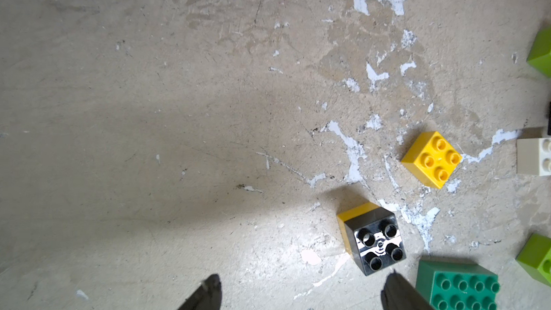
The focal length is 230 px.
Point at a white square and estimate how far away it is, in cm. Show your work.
Location: (543, 159)
Edge pixels: (543, 138), (544, 175)
Size in the image = sqrt((544 - 543)**2 + (175 - 138)**2) = 37 px
True size ~ 3.3 cm
Distance = focal length * true size / size in the image = 230 * 3.3 / 37 = 20.5 cm
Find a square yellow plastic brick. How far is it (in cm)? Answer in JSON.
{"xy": [430, 160], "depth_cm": 17.9}
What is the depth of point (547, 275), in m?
0.21
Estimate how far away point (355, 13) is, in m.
0.19
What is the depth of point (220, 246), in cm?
17.5
